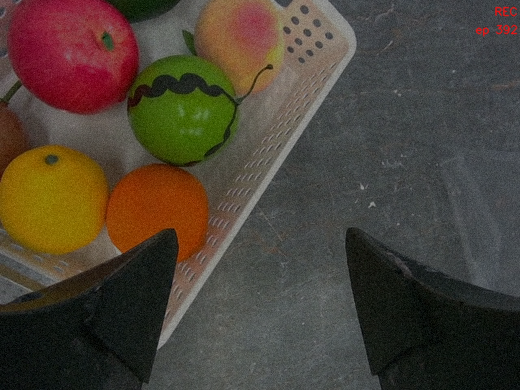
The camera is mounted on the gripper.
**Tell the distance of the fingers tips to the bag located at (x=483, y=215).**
Around 42.8 centimeters.

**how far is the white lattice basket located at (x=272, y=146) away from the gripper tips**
Around 13.2 centimeters.

